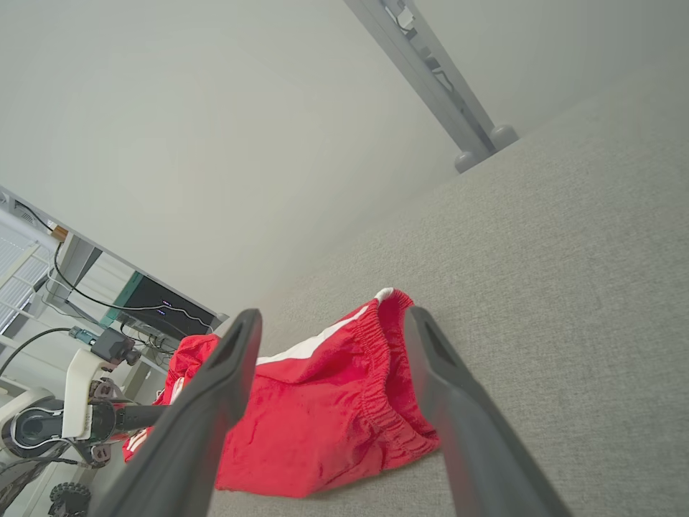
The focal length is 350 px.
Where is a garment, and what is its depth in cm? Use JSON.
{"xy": [333, 426], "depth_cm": 25.5}
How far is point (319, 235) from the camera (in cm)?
86.8
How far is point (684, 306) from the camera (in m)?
0.16
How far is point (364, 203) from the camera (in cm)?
77.4
